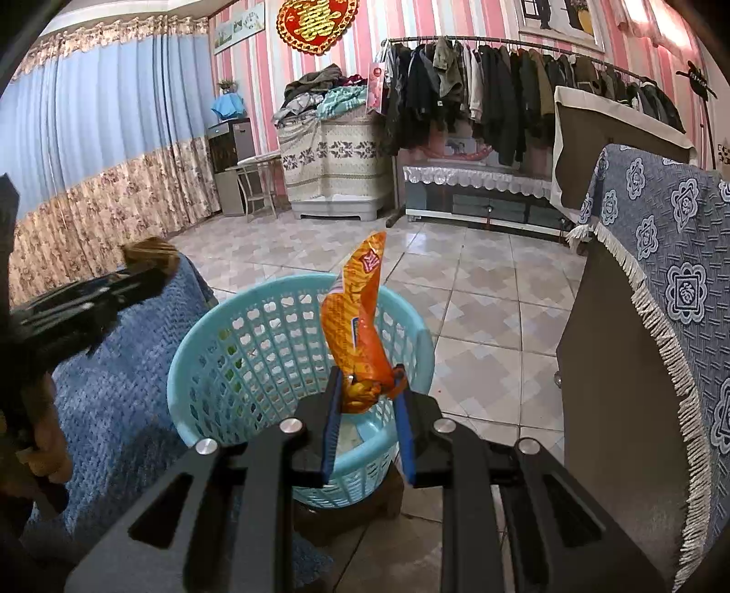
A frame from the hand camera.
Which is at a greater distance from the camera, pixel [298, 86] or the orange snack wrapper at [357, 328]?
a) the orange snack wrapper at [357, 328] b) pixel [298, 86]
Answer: b
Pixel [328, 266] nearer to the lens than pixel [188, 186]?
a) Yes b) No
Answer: a
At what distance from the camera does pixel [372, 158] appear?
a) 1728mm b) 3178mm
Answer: a
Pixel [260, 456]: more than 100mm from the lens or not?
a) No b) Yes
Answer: a
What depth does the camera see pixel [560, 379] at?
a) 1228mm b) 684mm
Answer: b
